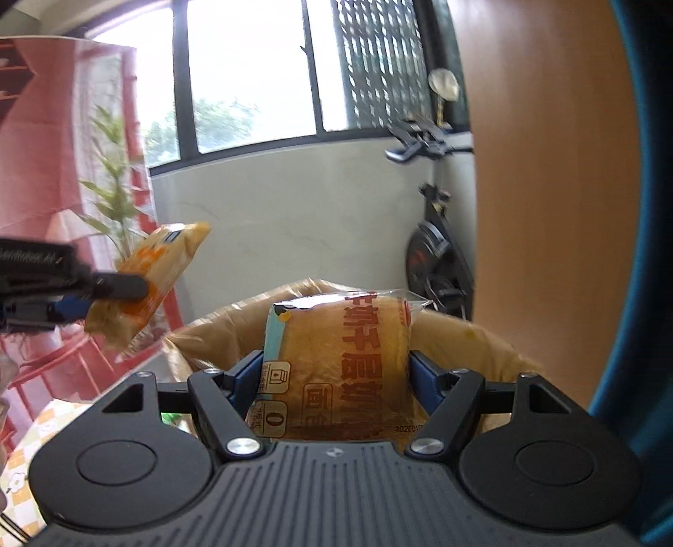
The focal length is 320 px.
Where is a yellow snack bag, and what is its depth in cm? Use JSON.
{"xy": [335, 369], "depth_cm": 11.5}
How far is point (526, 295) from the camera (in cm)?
37.5
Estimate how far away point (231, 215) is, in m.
1.490
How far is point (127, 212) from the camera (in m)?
1.094
